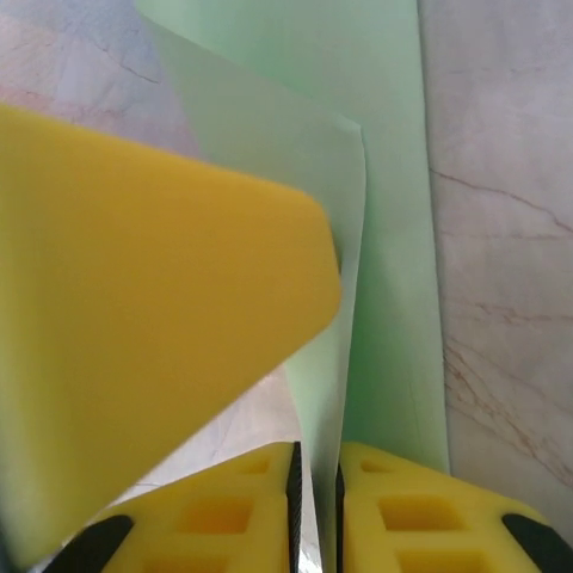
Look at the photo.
The green paper at [279, 80] is at a depth of 10.8 centimeters.
Getting the TCP in line with the green paper at [279, 80] takes 0.8 centimeters to the left and 6.8 centimeters up.
